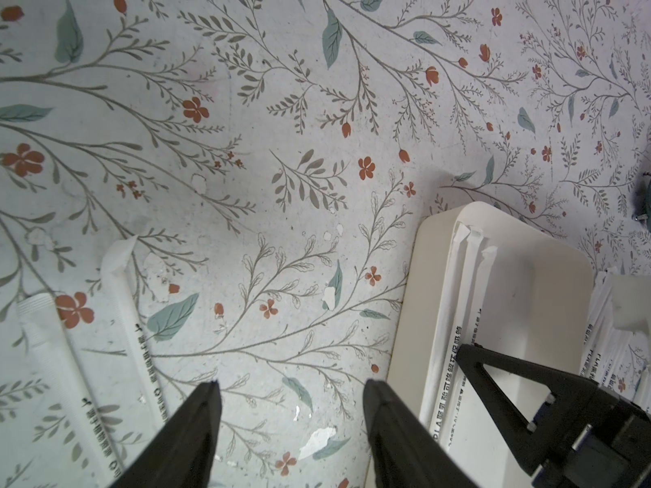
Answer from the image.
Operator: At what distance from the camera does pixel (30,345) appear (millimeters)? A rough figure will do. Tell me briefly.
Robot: Roughly 124 mm from the viewpoint.
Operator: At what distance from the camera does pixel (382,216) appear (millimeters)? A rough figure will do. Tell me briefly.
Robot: Roughly 221 mm from the viewpoint.
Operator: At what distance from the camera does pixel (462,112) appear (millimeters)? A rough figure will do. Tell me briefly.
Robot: Roughly 258 mm from the viewpoint.
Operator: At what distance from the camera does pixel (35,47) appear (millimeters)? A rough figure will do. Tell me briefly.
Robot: Roughly 121 mm from the viewpoint.
